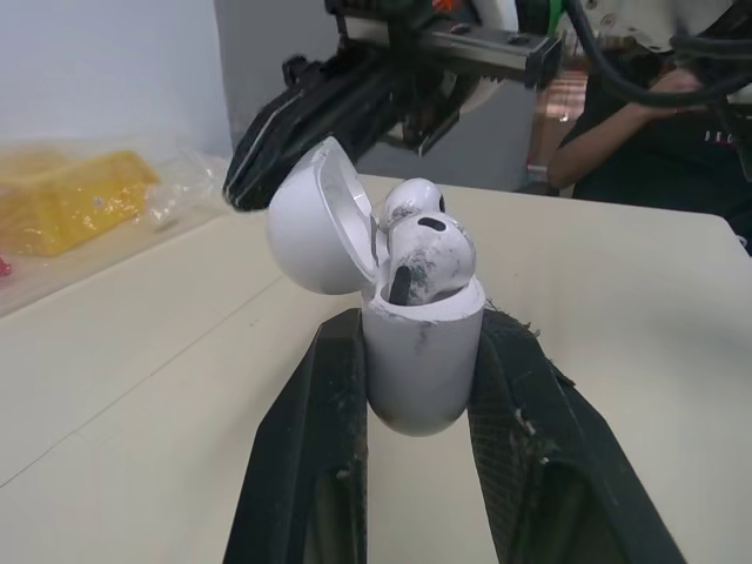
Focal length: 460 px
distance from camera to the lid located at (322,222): 3 inches
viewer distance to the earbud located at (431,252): 3 inches
